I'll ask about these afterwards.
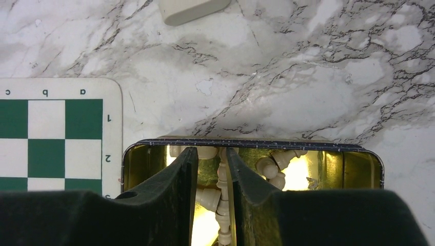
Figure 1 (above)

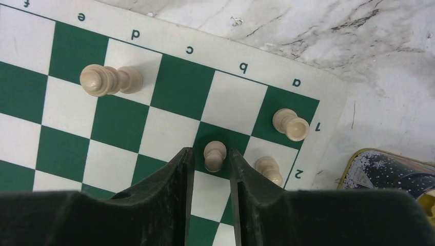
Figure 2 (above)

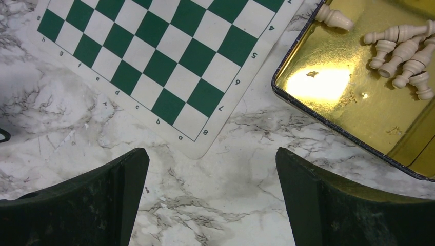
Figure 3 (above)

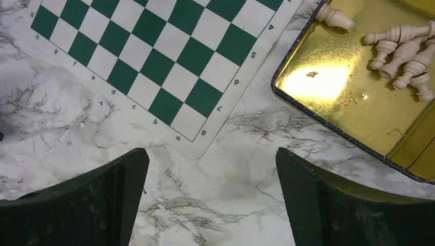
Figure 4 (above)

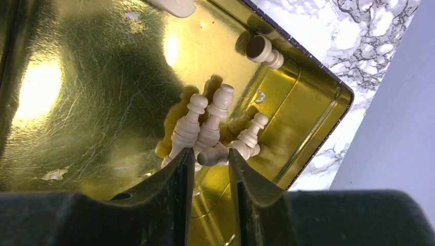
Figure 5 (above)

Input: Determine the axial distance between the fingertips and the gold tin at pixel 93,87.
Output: 0.4 inches
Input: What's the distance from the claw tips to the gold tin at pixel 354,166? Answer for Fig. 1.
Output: 4.5 inches
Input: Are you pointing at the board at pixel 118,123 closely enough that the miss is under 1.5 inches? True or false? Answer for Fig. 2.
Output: false
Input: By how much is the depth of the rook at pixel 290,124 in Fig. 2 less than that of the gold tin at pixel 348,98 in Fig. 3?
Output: 4.6 inches
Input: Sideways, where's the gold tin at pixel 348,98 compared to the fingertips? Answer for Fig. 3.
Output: 5.9 inches to the right
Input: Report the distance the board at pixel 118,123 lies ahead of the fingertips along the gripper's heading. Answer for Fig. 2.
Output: 0.9 inches
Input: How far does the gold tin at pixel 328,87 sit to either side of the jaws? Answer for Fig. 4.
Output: 5.0 inches to the right
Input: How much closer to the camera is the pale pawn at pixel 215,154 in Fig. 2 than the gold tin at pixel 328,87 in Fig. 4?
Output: 3.9 inches
